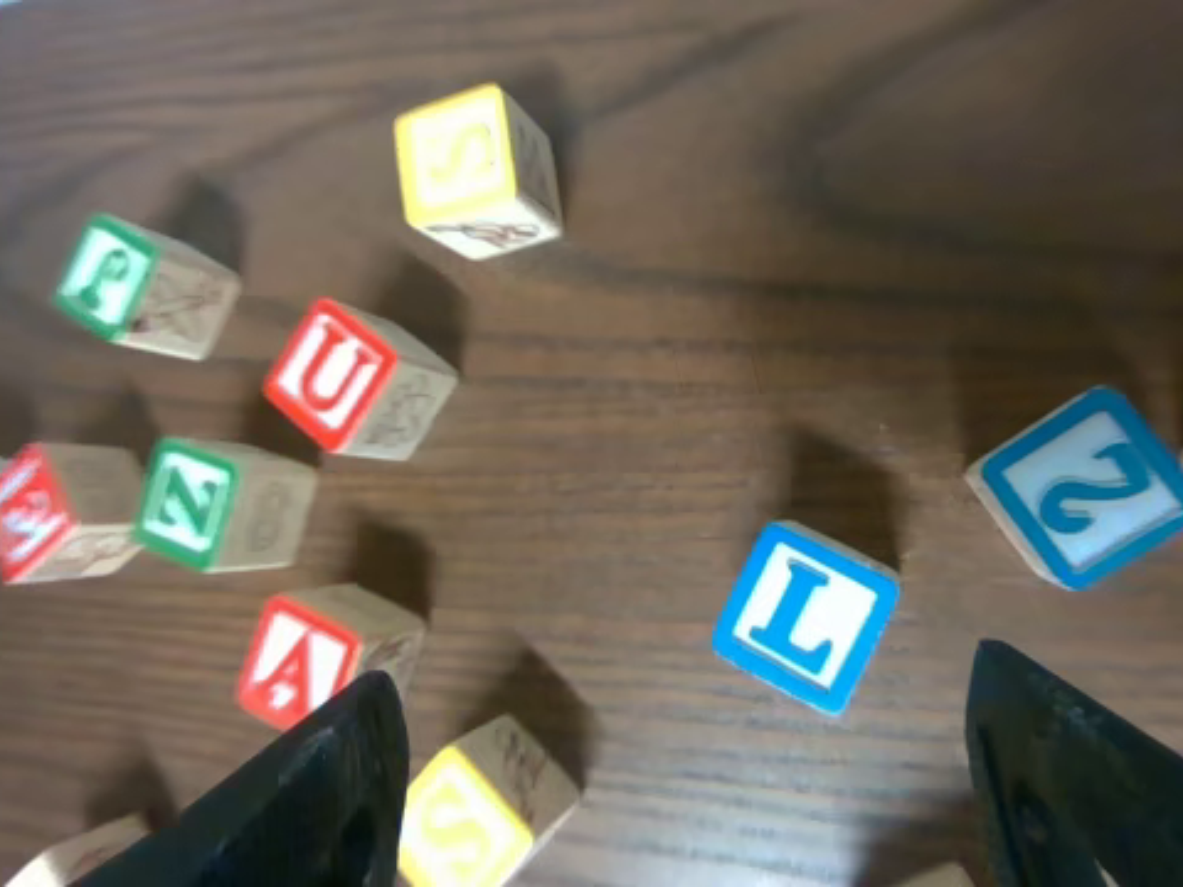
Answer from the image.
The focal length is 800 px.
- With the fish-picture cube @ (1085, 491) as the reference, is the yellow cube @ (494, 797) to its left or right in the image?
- Left
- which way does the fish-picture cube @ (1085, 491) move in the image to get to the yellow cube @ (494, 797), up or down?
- Down
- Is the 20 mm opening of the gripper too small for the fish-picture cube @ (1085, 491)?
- Yes
